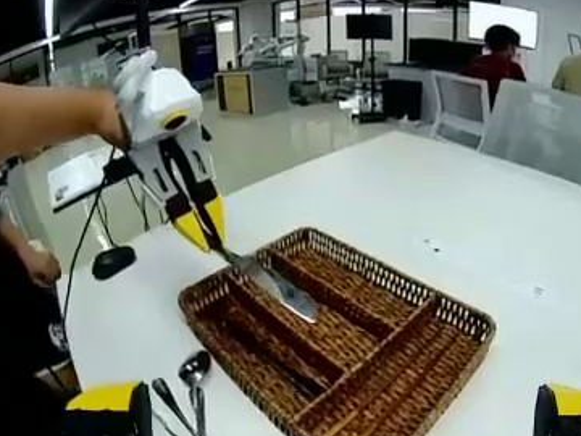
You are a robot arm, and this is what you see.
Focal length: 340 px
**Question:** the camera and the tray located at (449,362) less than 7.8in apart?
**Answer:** no

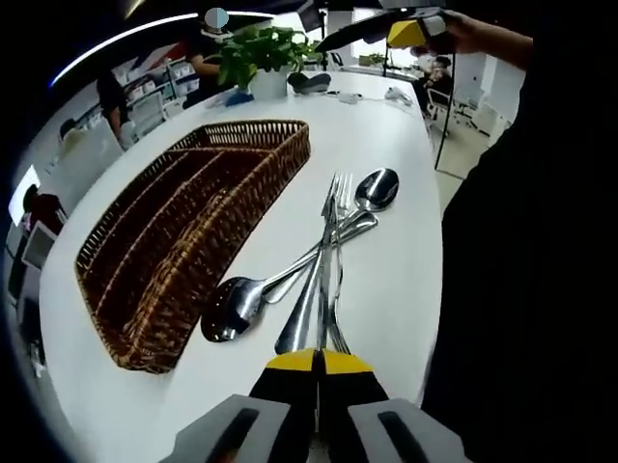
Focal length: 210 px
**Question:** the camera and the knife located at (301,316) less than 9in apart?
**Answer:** yes

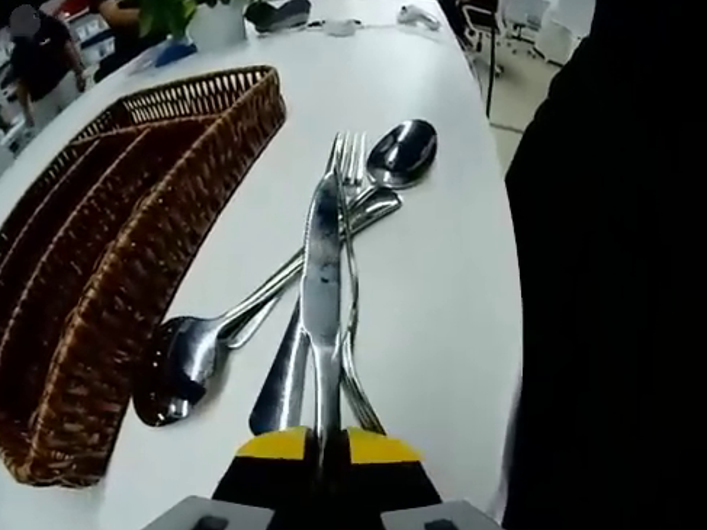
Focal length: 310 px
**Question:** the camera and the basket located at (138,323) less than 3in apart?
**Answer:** no

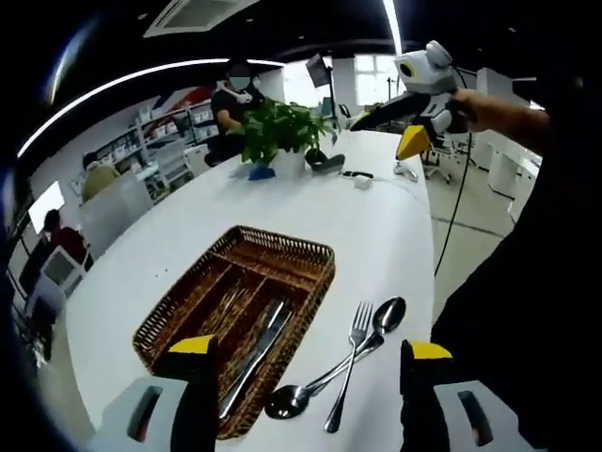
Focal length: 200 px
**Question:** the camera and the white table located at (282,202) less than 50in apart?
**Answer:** yes

